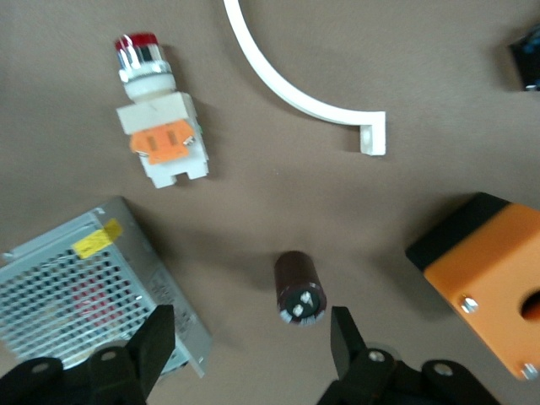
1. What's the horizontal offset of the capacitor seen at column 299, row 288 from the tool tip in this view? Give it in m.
0.025 m to the right
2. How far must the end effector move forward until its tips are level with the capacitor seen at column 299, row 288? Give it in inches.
about 0.9 in
